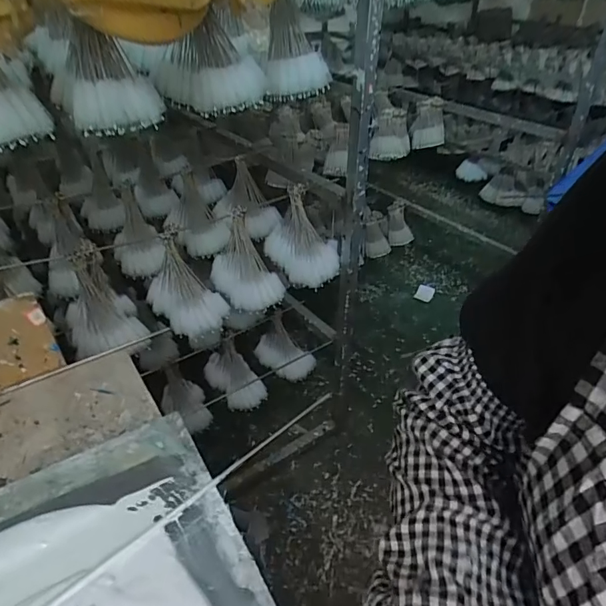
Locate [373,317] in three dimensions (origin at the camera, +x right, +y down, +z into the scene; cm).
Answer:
(26.1, 5.5, 171.1)

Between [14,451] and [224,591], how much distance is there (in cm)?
28.6

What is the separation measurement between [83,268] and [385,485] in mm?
905

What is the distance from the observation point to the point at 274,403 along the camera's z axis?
4.373ft

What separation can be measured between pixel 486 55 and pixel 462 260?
79.4 centimetres

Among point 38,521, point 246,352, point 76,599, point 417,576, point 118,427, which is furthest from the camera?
point 246,352

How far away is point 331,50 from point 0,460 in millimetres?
2316

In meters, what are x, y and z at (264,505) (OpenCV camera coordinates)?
(-0.097, 0.502, 1.155)

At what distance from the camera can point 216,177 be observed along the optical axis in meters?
1.268

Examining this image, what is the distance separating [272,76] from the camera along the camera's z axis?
75.2 cm

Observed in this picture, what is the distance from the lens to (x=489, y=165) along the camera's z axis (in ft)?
6.884

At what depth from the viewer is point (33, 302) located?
55.6 cm

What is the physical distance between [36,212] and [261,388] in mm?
684

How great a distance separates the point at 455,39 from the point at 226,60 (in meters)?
1.552

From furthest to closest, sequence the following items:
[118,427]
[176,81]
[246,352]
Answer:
1. [246,352]
2. [176,81]
3. [118,427]

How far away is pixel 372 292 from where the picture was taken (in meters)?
1.827

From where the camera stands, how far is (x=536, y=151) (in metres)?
1.963

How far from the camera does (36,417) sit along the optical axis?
1.798ft

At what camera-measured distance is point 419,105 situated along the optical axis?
1311mm

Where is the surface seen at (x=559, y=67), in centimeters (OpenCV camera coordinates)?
(92.9, -85.4, 168.6)

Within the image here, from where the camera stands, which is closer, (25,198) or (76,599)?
(76,599)

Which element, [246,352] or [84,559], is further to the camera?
[246,352]
